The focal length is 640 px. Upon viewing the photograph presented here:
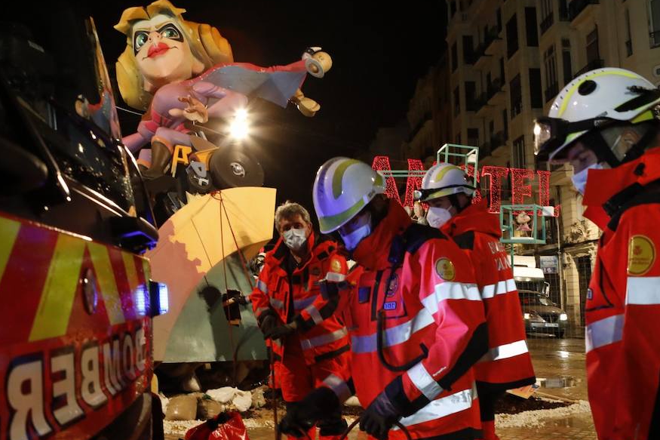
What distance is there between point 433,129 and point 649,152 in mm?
46770

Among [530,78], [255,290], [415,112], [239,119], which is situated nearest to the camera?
[255,290]

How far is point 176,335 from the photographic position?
26.9ft

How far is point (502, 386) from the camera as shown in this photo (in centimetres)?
394

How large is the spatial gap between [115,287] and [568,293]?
2905 cm

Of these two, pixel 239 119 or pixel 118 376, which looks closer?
pixel 118 376

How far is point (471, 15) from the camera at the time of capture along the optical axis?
3981 centimetres

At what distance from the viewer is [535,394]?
342 inches

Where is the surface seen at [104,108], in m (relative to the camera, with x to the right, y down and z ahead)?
(-0.83, -0.41, 2.34)

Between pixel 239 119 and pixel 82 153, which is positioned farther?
pixel 239 119

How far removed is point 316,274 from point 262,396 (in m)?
3.64

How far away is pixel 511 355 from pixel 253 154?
5849 millimetres

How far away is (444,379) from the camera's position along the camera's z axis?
257cm

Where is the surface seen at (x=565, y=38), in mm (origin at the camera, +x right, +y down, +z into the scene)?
(10291, -7934, 28303)

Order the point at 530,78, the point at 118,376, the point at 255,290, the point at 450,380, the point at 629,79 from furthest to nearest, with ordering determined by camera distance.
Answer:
the point at 530,78 > the point at 255,290 > the point at 450,380 > the point at 629,79 > the point at 118,376

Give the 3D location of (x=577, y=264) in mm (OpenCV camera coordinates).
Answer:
(10493, 1887, 27553)

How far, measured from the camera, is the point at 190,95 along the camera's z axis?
29.5 feet

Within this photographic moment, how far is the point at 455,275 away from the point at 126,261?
1.36 metres

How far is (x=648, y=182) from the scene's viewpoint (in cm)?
184

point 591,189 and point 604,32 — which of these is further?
point 604,32

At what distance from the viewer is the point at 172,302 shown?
26.9 ft

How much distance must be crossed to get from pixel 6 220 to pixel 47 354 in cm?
29

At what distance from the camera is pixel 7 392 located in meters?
1.09
